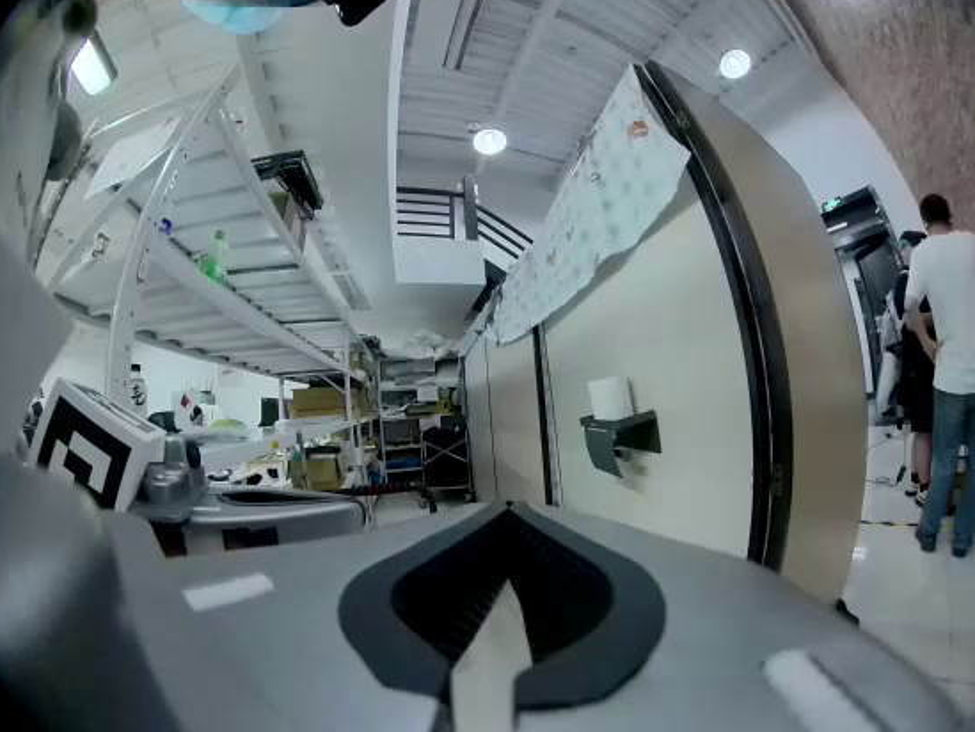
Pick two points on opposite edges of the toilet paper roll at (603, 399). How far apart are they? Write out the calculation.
Physical size ≈ 9.8 cm
Edge pixels: (589, 402), (631, 395)
Apparent size = √((631 − 589)² + (402 − 395)²) = 43 px
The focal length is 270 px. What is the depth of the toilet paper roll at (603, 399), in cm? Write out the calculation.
Depth = focal length × physical size ÷ apparent size = 270 × 9.8 ÷ 43 = 61.5 cm
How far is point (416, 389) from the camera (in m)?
3.608
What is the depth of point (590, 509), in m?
0.856
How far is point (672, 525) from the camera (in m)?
0.483
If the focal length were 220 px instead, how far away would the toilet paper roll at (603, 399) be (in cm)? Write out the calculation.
Depth = focal length × physical size ÷ apparent size = 220 × 9.8 ÷ 43 = 50.1 cm
